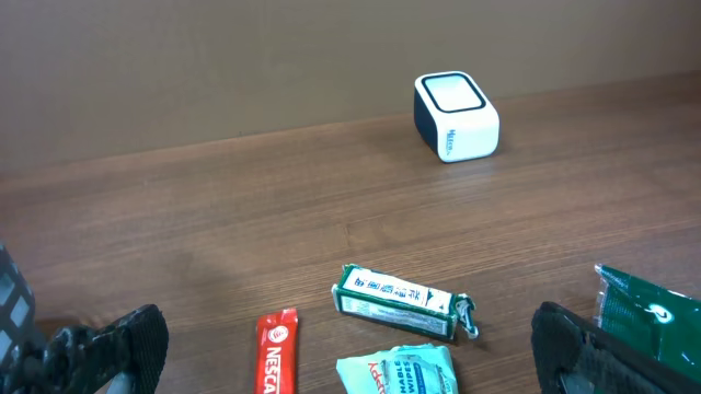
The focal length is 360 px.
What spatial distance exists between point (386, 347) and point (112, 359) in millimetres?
222

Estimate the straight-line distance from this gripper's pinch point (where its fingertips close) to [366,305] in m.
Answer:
0.188

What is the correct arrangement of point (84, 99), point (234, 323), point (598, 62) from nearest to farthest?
1. point (234, 323)
2. point (84, 99)
3. point (598, 62)

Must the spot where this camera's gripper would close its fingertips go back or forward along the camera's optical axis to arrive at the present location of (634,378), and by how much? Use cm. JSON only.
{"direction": "back", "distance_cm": 3.5}

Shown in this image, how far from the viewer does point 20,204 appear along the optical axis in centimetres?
47.1

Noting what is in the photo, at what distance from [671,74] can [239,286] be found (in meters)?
0.915

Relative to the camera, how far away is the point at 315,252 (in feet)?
1.175

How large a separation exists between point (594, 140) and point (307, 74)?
442 mm

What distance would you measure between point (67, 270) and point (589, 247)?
0.518 metres

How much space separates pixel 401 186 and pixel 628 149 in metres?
0.327

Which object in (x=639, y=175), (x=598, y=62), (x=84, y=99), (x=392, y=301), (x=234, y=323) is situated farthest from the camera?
(x=598, y=62)

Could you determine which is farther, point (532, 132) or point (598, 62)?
point (598, 62)

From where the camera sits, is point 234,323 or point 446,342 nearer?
point 446,342

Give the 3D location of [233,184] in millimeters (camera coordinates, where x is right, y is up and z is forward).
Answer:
(-159, 18, 476)

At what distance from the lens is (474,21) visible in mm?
578

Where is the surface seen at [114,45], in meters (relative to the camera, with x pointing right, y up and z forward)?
(-0.331, 0.213, 0.490)

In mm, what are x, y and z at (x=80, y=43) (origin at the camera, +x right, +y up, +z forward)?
(-371, 212, 481)

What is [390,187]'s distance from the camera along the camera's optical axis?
1.464 ft

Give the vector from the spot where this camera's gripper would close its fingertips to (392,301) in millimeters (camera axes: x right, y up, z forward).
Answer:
(31, -44, 170)

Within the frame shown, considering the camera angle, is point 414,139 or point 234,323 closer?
point 234,323

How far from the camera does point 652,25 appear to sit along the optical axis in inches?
25.56

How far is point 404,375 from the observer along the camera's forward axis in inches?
8.14

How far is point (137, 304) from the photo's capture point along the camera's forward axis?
31.5cm

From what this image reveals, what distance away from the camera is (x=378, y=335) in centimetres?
27.5

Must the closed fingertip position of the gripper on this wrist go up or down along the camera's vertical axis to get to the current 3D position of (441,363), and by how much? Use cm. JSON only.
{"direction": "down", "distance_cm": 7.1}

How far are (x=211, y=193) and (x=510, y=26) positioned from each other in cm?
54.8

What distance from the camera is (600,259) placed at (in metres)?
0.324
